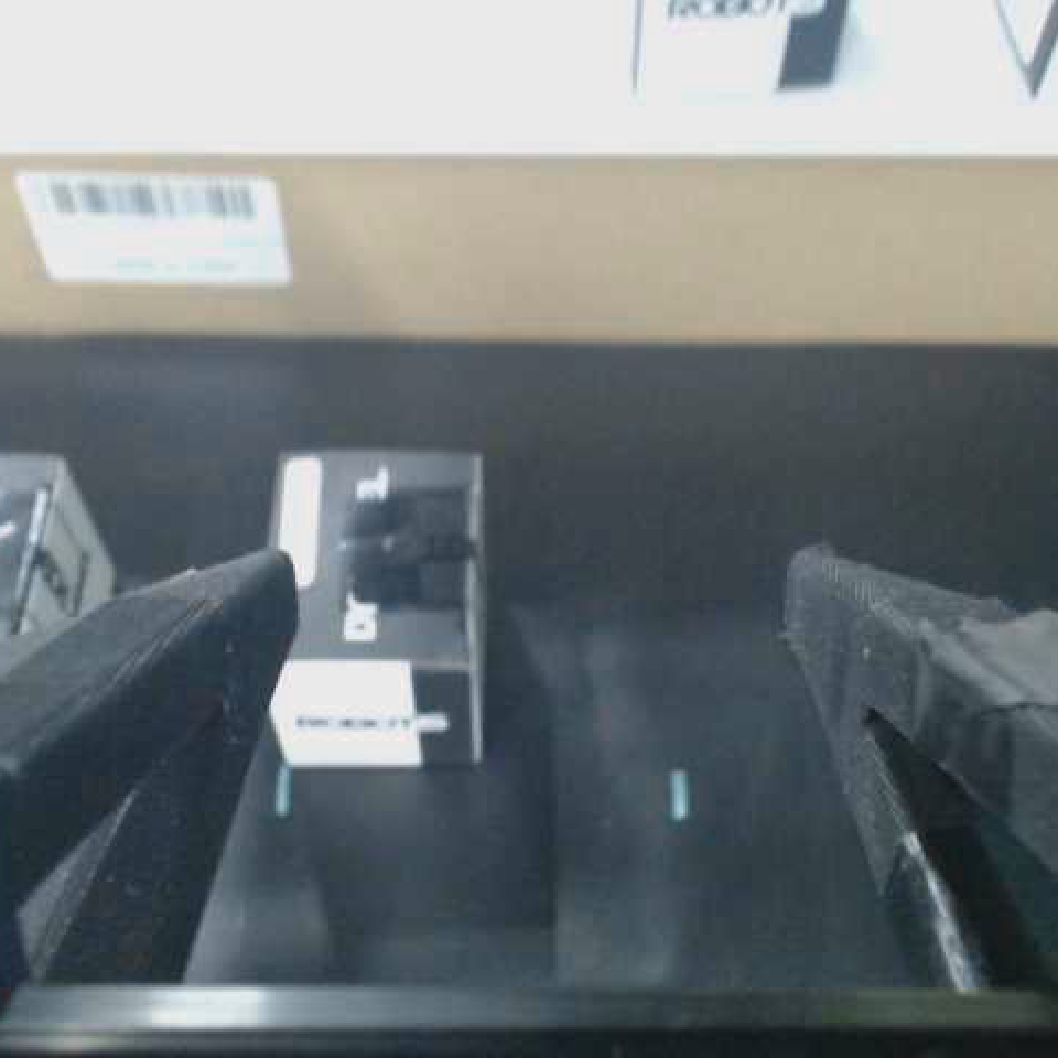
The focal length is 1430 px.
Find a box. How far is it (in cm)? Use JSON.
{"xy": [380, 527], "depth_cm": 33.3}
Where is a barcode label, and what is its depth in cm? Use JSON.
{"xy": [102, 225], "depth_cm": 39.6}
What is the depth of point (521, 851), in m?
0.349
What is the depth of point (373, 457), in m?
0.344
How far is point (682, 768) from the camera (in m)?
0.362
